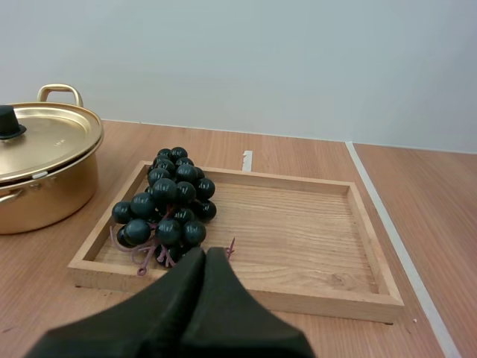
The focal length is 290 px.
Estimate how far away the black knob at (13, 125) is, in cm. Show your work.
Actual size ≈ 2.8 cm
Edges: (13, 107), (13, 137)
Size in the image = 137 - 107 = 30 px
Distance = focal length * actual size / size in the image = 290 * 2.8 / 30 = 27.1 cm
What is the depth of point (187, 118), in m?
0.48
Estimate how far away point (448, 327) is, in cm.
23.0
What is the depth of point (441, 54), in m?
0.39
